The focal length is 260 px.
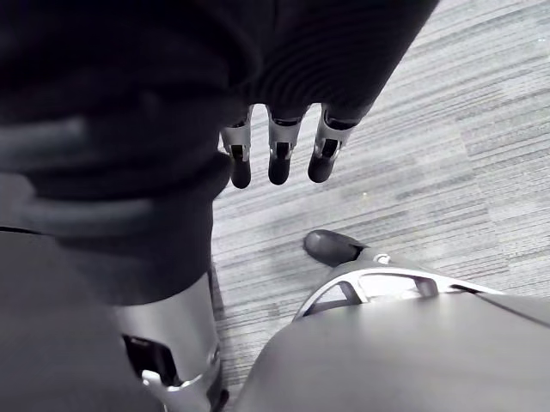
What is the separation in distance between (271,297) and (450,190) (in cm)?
40.2

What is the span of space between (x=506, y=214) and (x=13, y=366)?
2.283 feet

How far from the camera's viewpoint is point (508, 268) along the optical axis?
455 millimetres

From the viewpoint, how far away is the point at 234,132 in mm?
144

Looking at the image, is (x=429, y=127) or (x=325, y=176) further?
(x=429, y=127)

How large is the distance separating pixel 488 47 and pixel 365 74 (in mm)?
619

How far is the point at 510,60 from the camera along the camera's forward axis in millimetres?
467

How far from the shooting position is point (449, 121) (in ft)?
1.598

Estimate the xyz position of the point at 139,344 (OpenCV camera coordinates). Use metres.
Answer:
(-0.036, 0.036, 0.073)

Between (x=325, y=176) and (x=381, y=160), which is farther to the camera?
(x=381, y=160)

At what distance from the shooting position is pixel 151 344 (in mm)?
73

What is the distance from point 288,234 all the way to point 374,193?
7.47 inches

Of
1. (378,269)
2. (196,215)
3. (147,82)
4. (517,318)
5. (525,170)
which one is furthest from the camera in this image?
(525,170)

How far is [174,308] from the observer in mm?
72

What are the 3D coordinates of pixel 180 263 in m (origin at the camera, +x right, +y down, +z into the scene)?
(-0.022, 0.012, 0.066)

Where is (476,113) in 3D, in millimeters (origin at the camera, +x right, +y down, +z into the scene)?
(386, -193, 478)

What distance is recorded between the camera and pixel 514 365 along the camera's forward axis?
7.4 centimetres

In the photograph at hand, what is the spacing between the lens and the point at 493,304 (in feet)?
0.386

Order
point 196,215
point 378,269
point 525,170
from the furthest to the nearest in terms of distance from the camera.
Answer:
point 525,170 → point 378,269 → point 196,215

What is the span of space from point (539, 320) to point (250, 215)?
0.494 m

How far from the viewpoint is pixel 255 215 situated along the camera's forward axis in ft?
1.852

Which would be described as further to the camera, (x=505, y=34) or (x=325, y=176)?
(x=505, y=34)

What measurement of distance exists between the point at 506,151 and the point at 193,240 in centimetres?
61.1
